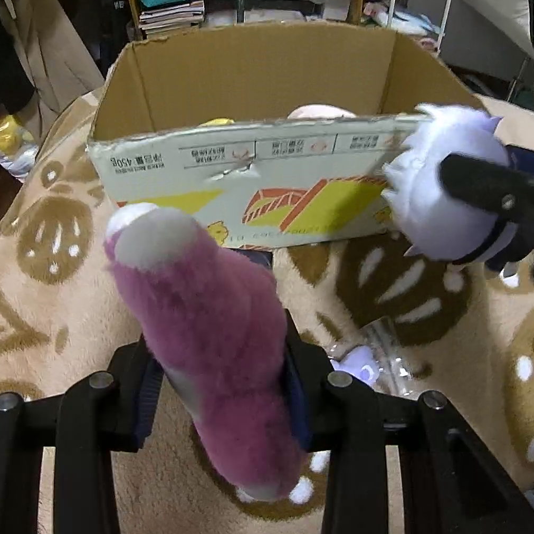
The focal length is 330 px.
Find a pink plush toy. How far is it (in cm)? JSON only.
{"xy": [203, 329], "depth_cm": 7.5}
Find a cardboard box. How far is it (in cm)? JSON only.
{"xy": [225, 165], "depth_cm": 15.6}
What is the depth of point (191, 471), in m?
0.16
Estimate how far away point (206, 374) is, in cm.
7.8
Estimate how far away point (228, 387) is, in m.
0.08
